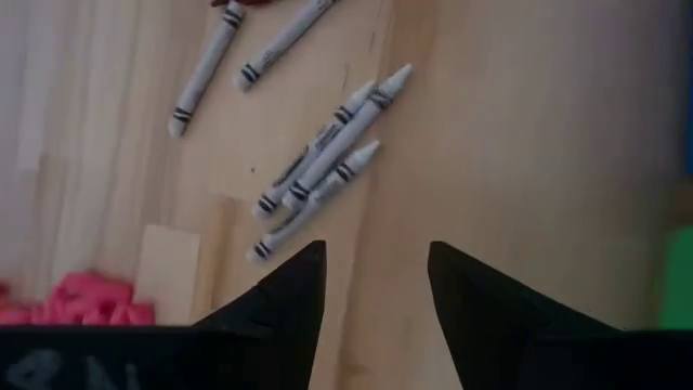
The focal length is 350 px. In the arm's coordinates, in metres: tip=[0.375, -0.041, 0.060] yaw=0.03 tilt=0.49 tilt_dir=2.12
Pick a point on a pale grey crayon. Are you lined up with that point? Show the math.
Pale grey crayon: at (381, 98)
Spot straight below the gripper: (404, 246)
Error right in the image ~ -0.009 m
Error up in the image ~ 0.071 m
Image right, in the arm's axes = (cos(yaw), sin(yaw)) = (cos(0.03), sin(0.03)) = (1.000, 0.030)
Image up, in the arm's axes = (-sin(yaw), cos(yaw)) = (-0.030, 1.000)
Move = error right * image right + error up * image up = -0.009 * (1.000, 0.030) + 0.071 * (-0.030, 1.000) = (-0.011, 0.071) m
Target = tip + move = (0.375, -0.041) + (-0.011, 0.071) = (0.364, 0.030) m
Length of the move = sqrt((-0.011)**2 + 0.071**2) = 0.072 m
Lined up (within 0.02 m)? 0.072 >= 0.02, so no
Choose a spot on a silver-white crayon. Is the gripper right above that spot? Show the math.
Silver-white crayon: at (357, 161)
Spot straight below the gripper: (404, 246)
Error right in the image ~ -0.022 m
Error up in the image ~ 0.042 m
Image right, in the arm's axes = (cos(yaw), sin(yaw)) = (cos(0.03), sin(0.03)) = (1.000, 0.030)
Image up, in the arm's axes = (-sin(yaw), cos(yaw)) = (-0.030, 1.000)
Move = error right * image right + error up * image up = -0.022 * (1.000, 0.030) + 0.042 * (-0.030, 1.000) = (-0.023, 0.041) m
Target = tip + move = (0.375, -0.041) + (-0.023, 0.041) = (0.352, 0.000) m
Length of the move = sqrt((-0.023)**2 + 0.041**2) = 0.047 m
Lined up (within 0.02 m)? 0.047 >= 0.02, so no
